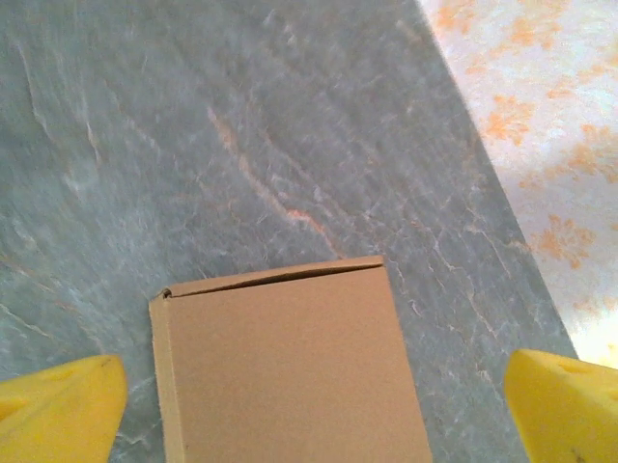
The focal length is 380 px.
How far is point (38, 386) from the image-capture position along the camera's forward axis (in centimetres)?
7.5

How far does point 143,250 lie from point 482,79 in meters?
0.398

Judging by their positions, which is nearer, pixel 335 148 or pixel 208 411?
pixel 208 411

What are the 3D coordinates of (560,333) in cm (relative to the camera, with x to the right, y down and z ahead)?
(26.9, 11.4, 40.6)

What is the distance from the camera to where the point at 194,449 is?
0.526 ft

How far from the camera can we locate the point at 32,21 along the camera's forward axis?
8.90 inches

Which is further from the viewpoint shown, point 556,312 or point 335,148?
point 556,312

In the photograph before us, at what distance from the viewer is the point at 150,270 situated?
0.218 meters

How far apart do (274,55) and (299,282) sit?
0.208 m

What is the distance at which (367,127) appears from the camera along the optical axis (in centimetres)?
34.7

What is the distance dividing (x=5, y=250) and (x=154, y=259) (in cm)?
7.0

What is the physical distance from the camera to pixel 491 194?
41.7 cm

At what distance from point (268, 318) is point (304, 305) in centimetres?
2.2

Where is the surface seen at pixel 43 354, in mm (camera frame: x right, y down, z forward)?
(-132, 62, 183)

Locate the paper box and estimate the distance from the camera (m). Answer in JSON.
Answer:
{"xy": [291, 377], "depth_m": 0.188}

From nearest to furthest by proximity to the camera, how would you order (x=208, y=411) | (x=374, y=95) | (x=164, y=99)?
(x=208, y=411) < (x=164, y=99) < (x=374, y=95)

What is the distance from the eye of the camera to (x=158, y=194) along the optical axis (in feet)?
0.766

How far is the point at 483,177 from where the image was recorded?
417mm
